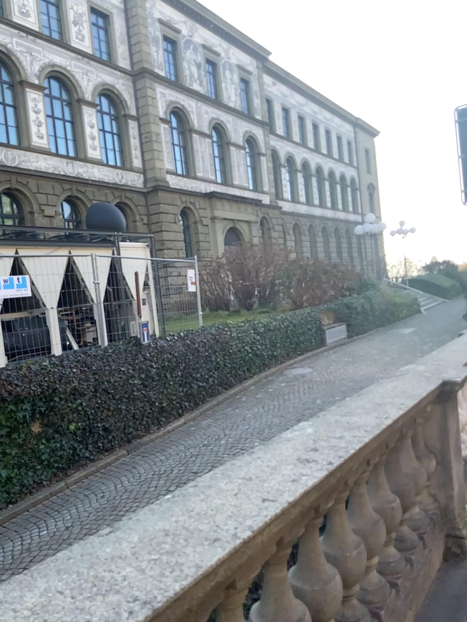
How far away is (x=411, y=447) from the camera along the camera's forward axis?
272 cm

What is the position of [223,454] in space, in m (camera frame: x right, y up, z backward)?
(-0.03, -0.49, -1.66)

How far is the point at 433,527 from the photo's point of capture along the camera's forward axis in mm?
2982

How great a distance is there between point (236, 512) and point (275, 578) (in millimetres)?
506

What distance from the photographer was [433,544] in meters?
2.76

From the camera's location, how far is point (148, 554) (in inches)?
39.9

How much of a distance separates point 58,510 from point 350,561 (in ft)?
3.86

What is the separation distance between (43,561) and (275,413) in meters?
1.36

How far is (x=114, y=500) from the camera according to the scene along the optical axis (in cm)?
131

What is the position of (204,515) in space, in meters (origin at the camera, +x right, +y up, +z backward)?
(-0.07, -0.49, -1.18)

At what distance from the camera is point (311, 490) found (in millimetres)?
1376

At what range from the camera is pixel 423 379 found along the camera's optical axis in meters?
2.79

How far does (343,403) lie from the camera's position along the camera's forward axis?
2328 mm

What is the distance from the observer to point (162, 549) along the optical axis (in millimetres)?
1031

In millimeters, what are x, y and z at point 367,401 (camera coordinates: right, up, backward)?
(619, -444, -2344)
